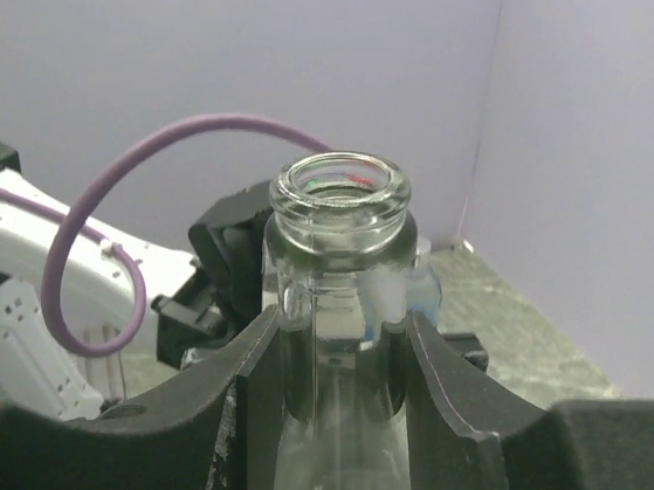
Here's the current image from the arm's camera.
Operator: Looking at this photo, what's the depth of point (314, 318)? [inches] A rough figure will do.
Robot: 5in
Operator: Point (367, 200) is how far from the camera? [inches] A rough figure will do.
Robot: 4in
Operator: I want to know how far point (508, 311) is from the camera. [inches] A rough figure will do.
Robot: 36in
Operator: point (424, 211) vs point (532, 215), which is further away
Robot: point (424, 211)
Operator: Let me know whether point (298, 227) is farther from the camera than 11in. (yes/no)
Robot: no
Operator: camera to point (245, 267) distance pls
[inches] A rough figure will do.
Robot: 12in
